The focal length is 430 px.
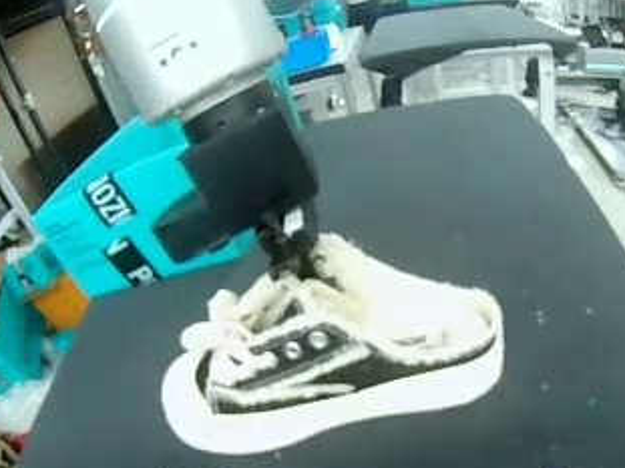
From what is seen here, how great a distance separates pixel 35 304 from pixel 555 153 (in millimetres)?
1831

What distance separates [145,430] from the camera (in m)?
0.343

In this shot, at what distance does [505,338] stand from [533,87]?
1284 mm

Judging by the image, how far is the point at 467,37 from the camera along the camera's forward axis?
1.265 meters

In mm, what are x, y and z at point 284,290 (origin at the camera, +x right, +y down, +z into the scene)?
(-18, 36, 274)

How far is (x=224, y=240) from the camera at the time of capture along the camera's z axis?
0.264 m

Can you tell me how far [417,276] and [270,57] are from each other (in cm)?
24.7

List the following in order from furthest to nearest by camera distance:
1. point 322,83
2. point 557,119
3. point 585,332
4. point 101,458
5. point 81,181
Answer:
point 557,119 → point 322,83 → point 81,181 → point 101,458 → point 585,332

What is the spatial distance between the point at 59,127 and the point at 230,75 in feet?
11.267

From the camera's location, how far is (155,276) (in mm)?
534

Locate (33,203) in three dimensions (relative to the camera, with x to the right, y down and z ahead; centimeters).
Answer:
(-186.0, -31.4, 239.0)

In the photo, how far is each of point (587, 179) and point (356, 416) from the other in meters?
1.831

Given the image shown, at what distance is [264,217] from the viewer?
25.7cm

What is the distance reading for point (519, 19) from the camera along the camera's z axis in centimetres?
150.7

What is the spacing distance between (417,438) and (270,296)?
13.9cm

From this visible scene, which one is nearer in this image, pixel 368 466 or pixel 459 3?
pixel 368 466

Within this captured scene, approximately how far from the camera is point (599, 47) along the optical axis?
2440 millimetres

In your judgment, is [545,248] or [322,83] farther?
[322,83]

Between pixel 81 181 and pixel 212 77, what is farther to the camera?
pixel 81 181

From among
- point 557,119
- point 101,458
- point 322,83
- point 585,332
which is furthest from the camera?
point 557,119

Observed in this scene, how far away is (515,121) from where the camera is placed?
2.015 feet

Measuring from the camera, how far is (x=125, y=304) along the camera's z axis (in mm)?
524

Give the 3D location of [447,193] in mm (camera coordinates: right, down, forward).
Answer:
(156, -51, 486)
